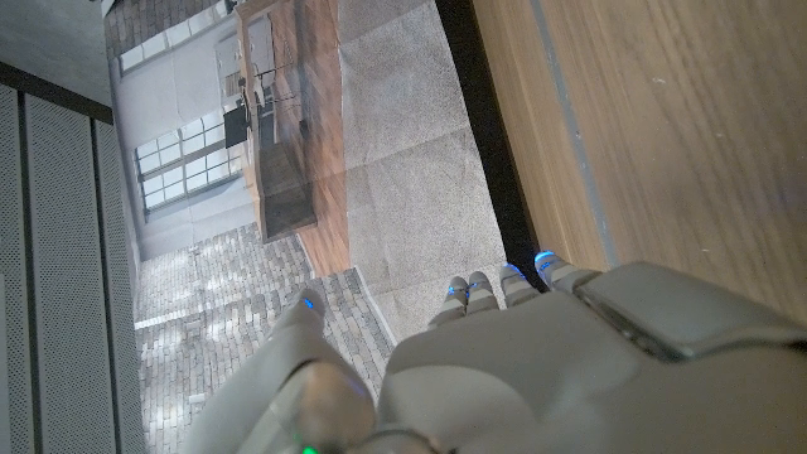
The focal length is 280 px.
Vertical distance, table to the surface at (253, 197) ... 51.3 centimetres
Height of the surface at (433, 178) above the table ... 15.1 centimetres
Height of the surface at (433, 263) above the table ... 18.0 centimetres
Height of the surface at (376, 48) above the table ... 20.6 centimetres
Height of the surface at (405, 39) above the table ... 15.1 centimetres
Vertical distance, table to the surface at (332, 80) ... 30.3 centimetres
